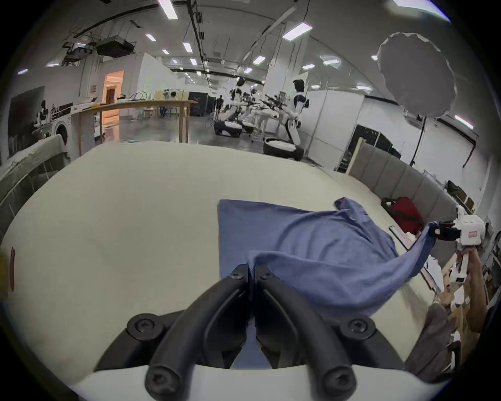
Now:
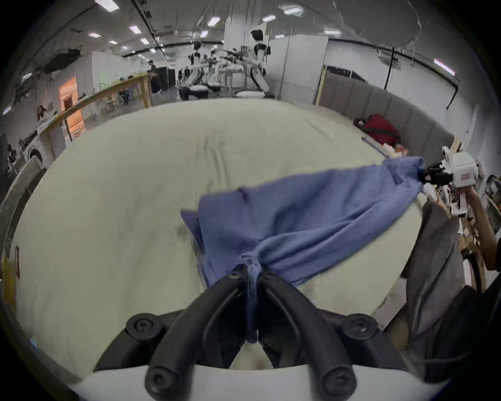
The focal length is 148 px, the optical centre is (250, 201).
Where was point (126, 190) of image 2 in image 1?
[148, 305]
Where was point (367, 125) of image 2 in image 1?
[394, 208]
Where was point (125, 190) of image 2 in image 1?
[147, 303]
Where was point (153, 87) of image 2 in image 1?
[191, 110]
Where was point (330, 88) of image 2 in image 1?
[364, 160]
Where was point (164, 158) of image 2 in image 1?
[193, 267]
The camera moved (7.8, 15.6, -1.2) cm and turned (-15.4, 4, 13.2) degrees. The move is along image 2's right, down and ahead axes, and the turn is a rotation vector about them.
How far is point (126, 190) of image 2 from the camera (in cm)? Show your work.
Same point in image 1: (148, 305)
Lens distortion: too large to triangulate
Depth by eye ≈ 18.8 cm
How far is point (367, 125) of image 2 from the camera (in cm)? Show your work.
Same point in image 1: (394, 208)
Lens distortion: too large to triangulate
Depth by eye ≈ 65.8 cm
